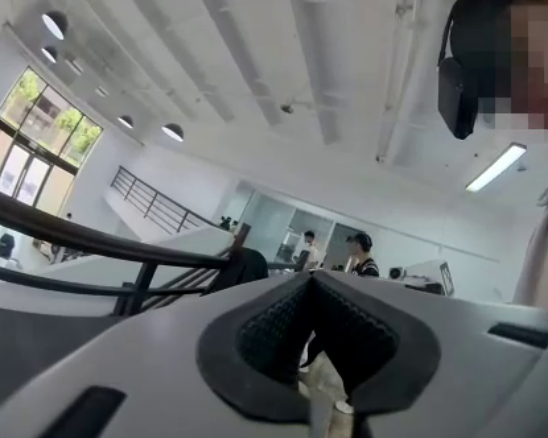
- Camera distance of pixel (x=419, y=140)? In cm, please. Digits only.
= 197.5
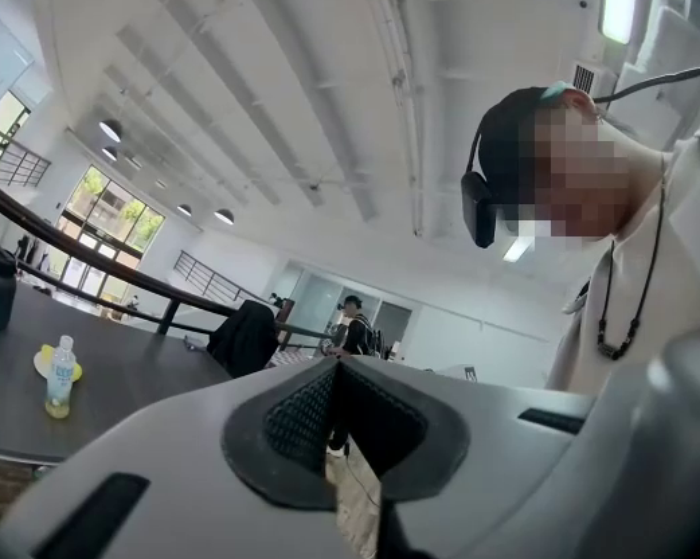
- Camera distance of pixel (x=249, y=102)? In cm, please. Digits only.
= 183.2
